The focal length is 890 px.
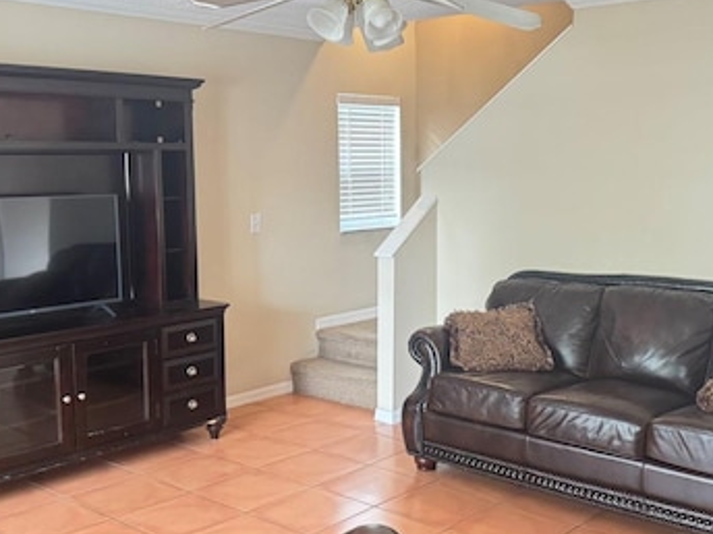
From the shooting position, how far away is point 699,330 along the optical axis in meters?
4.18

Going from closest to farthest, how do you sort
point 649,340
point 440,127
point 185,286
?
1. point 649,340
2. point 185,286
3. point 440,127

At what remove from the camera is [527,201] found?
5.15m

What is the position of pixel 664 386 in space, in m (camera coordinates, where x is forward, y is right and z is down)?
(4.18, 1.46, 0.57)

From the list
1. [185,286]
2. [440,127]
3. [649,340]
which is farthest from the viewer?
[440,127]

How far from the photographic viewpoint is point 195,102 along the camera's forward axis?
5.43 metres

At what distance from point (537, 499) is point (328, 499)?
981mm

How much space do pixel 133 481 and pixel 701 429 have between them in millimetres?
2718

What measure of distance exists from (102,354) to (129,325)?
0.20m

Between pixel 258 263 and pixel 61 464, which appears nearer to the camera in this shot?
pixel 61 464

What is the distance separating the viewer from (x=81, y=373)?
4498mm

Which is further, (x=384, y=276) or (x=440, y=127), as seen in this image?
(x=440, y=127)

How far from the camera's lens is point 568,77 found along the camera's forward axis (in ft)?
16.1

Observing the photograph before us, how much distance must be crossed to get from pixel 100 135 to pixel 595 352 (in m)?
2.90

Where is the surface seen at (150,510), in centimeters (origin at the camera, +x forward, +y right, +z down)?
(416, -93, 111)

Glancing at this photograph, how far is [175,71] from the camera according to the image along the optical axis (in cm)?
532

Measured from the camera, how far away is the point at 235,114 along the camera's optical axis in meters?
5.61

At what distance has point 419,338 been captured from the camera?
4.60 metres

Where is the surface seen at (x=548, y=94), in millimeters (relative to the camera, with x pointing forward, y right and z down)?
(4995, 1091, -984)

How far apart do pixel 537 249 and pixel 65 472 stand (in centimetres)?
282

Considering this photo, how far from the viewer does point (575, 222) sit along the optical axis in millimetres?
4957

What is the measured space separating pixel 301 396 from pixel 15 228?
2.30 metres
